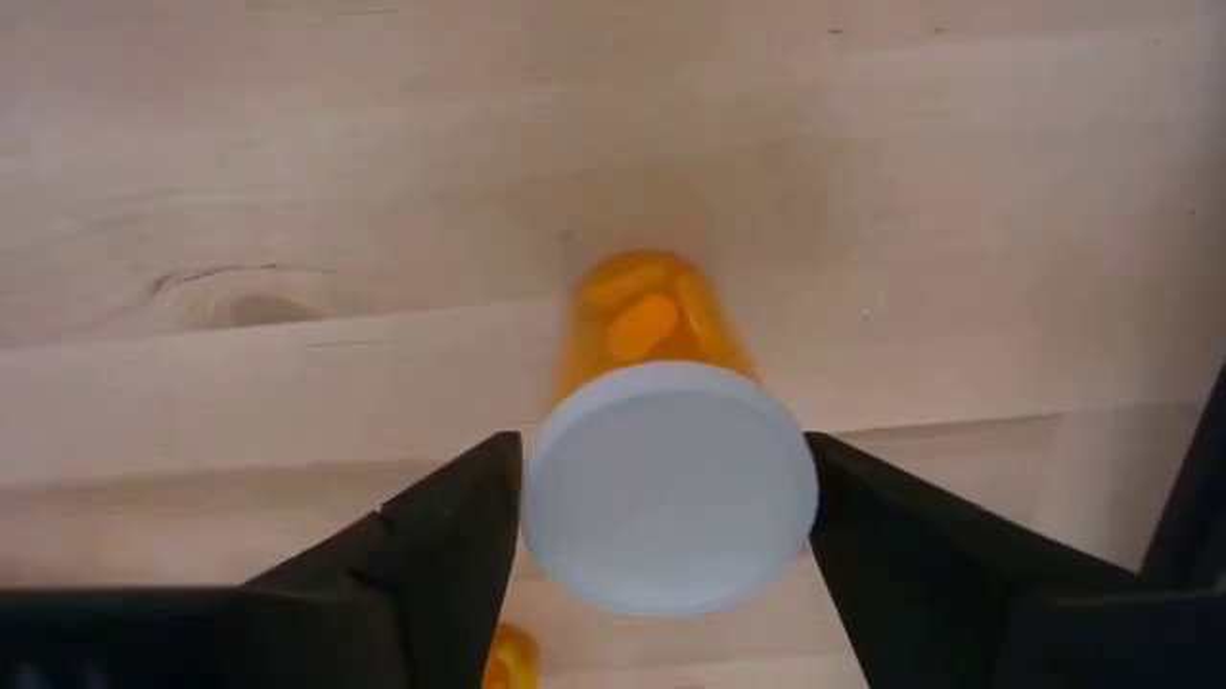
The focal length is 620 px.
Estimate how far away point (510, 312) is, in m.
0.15
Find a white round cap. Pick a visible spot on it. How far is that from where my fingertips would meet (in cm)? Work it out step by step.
Where the fingertips would meet: at (668, 456), depth ≈ 10.9 cm
White round cap: at (671, 475), depth ≈ 9.0 cm
Ahead = object depth - fingertip depth = 9.0 - 10.9 = -1.9 cm
Right of the fingertips ≈ -0.1 cm
Down from the fingertips ≈ 0.0 cm
Straight-line distance = √(ahead² + right² + down²) = √((-1.9)² + (-0.1)² + 0.0²) = 1.9 cm
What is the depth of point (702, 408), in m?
0.09
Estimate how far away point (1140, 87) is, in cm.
12.8
